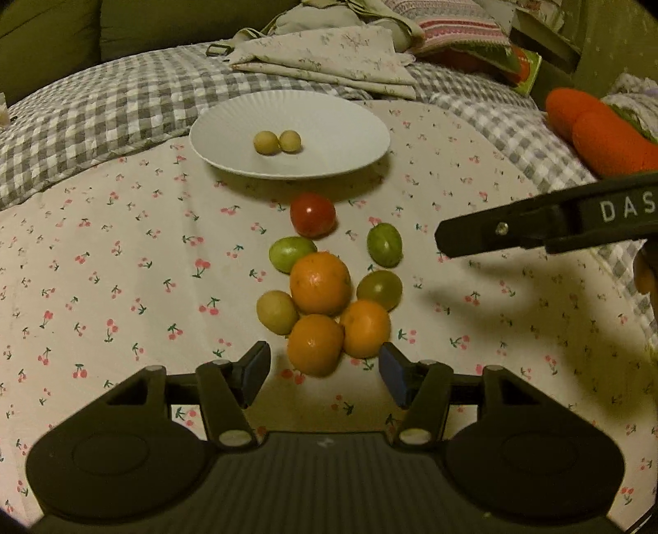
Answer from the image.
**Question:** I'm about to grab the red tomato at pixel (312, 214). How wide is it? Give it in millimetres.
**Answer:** 37 millimetres

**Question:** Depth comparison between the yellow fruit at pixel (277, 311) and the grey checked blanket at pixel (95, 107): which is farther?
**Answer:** The grey checked blanket

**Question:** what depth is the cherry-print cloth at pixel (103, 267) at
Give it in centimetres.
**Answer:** 20.9 centimetres

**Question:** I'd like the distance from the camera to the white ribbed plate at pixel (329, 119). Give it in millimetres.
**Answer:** 343 millimetres

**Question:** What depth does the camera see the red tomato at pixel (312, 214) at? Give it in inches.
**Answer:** 9.3 inches

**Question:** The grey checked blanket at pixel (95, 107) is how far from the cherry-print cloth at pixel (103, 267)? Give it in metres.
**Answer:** 0.255 metres

